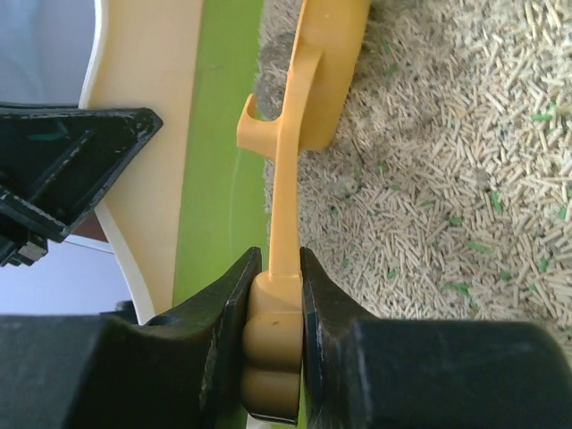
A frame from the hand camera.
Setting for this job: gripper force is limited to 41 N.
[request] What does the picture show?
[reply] It shows a gripper holding a tan-orange tool over a green-walled container of beige pellets.
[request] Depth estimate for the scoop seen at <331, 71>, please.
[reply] The depth is 0.168 m.
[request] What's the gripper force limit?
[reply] The gripper force limit is 41 N.
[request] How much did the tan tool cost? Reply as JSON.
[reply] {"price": null, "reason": "can't tell from the photo"}
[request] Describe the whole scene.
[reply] A dark gripper holds a tan-orange, scoop-like tool by its handle. Beyond it is a container with a green inner wall and a pale tan rim, filled with small beige pellets. Some green pellets are scattered among them, and a black bracket-like part sticks in from the left.
